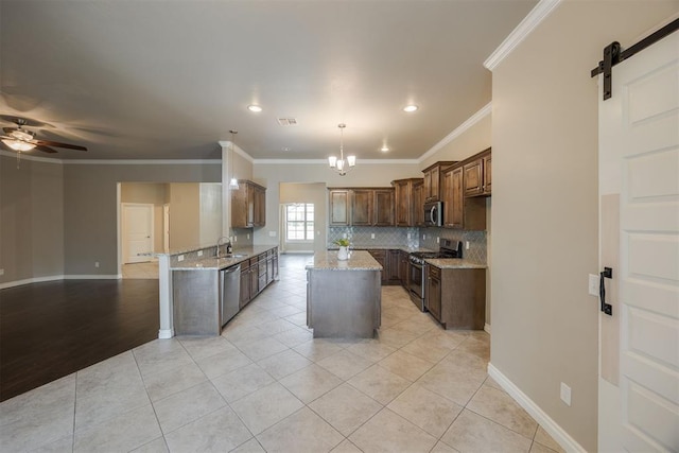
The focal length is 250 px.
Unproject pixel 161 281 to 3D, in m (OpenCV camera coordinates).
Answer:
(-2.32, 0.72, 3.32)

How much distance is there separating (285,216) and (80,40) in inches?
376

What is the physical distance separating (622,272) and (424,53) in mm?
2218

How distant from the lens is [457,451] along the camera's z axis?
165cm

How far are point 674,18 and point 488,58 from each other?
151cm

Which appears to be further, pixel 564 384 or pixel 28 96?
pixel 28 96

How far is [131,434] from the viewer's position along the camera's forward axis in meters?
1.79

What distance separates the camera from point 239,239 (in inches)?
222

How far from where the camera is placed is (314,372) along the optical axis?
2531 millimetres

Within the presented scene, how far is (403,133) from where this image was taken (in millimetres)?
4547

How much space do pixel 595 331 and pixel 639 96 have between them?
1.29 metres

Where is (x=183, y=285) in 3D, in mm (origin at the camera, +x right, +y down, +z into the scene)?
(-2084, 791, 3381)

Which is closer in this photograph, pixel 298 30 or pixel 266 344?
pixel 298 30

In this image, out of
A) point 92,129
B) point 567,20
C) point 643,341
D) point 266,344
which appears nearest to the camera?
point 643,341

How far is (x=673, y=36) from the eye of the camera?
3.61 feet

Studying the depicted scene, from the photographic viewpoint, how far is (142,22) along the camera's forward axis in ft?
6.54

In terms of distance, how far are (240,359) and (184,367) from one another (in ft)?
1.79

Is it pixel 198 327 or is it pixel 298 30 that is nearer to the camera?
pixel 298 30

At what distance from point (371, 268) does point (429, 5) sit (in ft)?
8.37

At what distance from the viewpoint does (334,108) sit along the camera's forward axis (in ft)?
11.6

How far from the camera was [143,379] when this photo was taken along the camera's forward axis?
96.0 inches

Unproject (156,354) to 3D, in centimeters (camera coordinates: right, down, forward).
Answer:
(-209, 147, 290)

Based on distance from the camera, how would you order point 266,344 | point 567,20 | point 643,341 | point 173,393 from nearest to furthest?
point 643,341 < point 567,20 < point 173,393 < point 266,344
